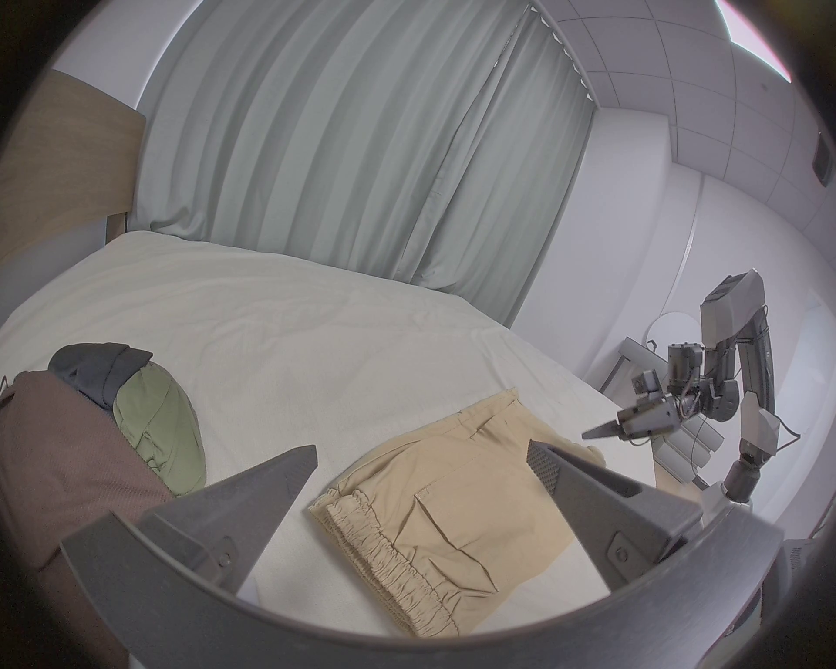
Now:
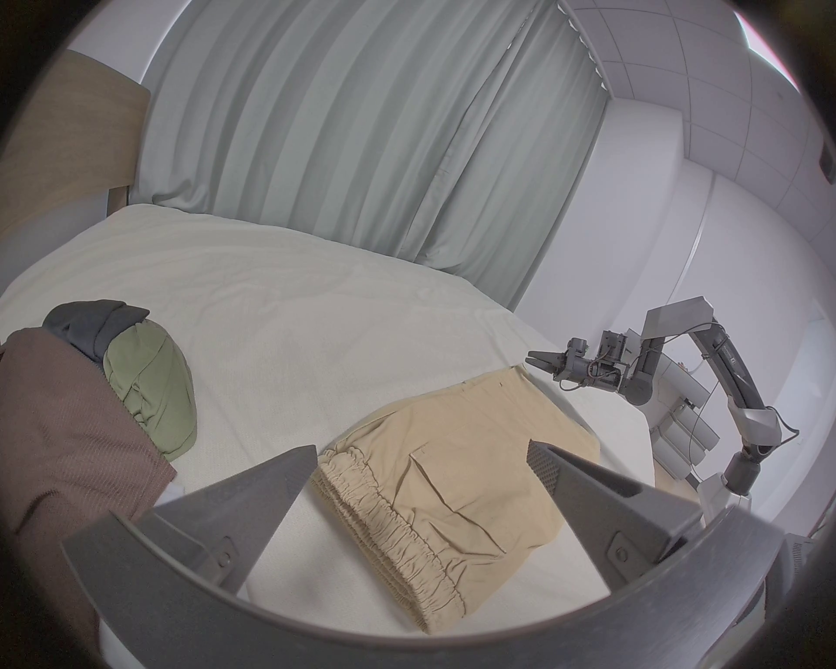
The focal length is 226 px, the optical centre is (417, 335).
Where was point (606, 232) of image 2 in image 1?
[598, 243]
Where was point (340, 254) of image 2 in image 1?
[336, 280]
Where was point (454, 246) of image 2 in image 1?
[449, 265]
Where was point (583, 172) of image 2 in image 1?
[573, 184]
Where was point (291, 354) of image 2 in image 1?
[292, 393]
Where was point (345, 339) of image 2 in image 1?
[342, 373]
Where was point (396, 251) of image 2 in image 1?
[392, 273]
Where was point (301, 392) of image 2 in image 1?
[303, 432]
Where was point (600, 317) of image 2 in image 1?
[597, 327]
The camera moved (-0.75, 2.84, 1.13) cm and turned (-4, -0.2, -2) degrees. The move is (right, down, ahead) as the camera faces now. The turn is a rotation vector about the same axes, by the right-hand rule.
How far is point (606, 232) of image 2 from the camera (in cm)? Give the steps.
Same point in image 1: (598, 243)
Lens distortion: too large to triangulate
Depth ~ 149.6 cm
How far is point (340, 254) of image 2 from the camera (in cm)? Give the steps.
Same point in image 1: (336, 280)
Lens distortion: small
Without the rotation = (336, 280) rotated by (4, 0.2, 2) degrees = (338, 260)
Parallax in y = 260 - 254 = 6 px, too small to triangulate
Depth ~ 83.5 cm
